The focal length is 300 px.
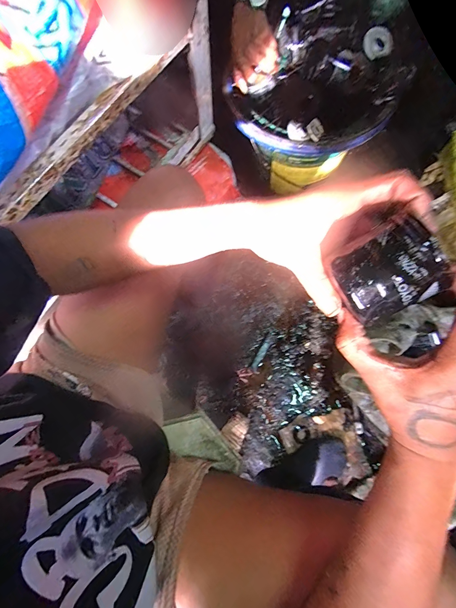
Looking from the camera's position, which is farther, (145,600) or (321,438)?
(321,438)

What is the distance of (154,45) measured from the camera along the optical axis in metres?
0.486

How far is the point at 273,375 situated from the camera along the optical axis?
83.3 centimetres

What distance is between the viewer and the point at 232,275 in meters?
0.908

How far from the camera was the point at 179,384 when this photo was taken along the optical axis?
0.799 metres

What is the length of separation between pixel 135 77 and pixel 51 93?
0.161 m

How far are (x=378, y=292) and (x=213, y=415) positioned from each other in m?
0.688

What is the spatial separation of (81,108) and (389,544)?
0.632 metres

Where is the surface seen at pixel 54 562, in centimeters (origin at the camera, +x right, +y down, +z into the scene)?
(-12.9, 19.3, 22.1)

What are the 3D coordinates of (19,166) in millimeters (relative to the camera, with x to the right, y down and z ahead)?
(-324, -212, 460)

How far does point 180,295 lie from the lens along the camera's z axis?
873 millimetres

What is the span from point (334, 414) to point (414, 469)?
0.618m

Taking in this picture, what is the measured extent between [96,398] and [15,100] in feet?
1.320

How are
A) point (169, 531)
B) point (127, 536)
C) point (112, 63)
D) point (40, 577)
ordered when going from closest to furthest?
point (40, 577) → point (127, 536) → point (169, 531) → point (112, 63)

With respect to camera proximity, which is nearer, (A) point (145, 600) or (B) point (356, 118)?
(A) point (145, 600)

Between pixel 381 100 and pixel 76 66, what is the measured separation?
2.030ft

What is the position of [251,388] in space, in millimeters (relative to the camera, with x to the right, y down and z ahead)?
(66, 235, 824)

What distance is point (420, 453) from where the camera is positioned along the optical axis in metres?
0.217

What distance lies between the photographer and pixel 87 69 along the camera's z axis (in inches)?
16.49

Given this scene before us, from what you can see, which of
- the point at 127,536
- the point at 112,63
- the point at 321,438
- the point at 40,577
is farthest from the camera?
the point at 321,438

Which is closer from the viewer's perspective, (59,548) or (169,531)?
(59,548)

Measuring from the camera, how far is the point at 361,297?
208 millimetres

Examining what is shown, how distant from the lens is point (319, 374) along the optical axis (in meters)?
0.835
